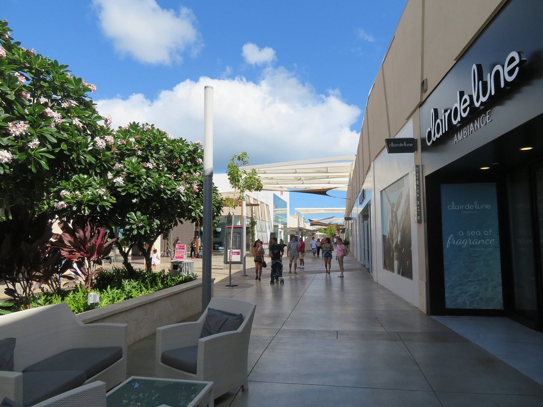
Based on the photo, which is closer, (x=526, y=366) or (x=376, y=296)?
(x=526, y=366)

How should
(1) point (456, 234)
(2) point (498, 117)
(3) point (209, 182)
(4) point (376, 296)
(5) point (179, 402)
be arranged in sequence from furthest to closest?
1. (4) point (376, 296)
2. (1) point (456, 234)
3. (3) point (209, 182)
4. (2) point (498, 117)
5. (5) point (179, 402)

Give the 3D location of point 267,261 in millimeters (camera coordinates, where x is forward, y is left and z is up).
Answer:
(28172, 306, -4106)

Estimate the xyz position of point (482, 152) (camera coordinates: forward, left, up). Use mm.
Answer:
(5785, -3079, 744)

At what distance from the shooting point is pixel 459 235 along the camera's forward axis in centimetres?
767

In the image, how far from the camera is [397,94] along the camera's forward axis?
404 inches

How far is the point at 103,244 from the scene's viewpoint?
283 inches

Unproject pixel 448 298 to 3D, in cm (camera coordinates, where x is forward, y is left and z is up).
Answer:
(772, -346, -186)

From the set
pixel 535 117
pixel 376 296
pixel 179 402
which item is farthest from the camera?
pixel 376 296

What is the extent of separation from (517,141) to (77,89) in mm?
5613

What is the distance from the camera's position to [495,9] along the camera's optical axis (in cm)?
493

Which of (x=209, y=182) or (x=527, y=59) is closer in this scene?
(x=527, y=59)

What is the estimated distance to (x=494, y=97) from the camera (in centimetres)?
480

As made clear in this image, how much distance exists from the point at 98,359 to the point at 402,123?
27.7ft

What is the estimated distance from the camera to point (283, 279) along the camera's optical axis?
1592 centimetres

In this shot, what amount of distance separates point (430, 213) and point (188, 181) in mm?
4961

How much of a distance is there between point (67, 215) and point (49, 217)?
369 millimetres

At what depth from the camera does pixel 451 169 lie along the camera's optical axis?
7.16 meters

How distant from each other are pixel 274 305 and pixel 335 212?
66508 mm

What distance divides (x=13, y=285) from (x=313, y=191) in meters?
34.1

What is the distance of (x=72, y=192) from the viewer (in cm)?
676

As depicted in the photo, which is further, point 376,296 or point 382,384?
point 376,296

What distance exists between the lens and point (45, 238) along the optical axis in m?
5.81
